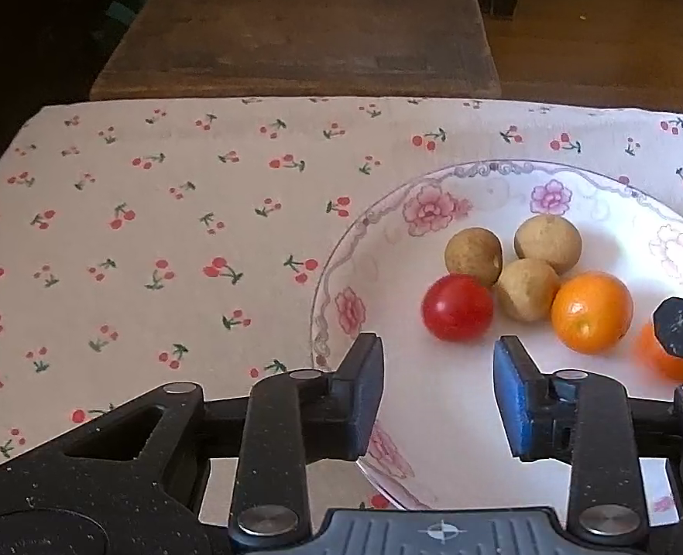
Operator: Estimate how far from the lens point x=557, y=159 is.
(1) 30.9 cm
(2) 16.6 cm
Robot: (1)
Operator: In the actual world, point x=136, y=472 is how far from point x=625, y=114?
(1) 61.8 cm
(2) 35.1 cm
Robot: (2)
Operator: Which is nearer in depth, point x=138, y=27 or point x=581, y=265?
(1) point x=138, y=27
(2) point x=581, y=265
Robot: (2)
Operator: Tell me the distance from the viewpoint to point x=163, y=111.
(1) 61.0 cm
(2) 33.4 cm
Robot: (2)
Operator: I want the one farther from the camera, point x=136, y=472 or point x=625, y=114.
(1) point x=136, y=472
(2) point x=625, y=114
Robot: (2)
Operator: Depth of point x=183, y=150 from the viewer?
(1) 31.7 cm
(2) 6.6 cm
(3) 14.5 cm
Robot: (1)
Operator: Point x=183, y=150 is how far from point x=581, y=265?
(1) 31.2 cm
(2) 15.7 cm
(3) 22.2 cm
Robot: (3)
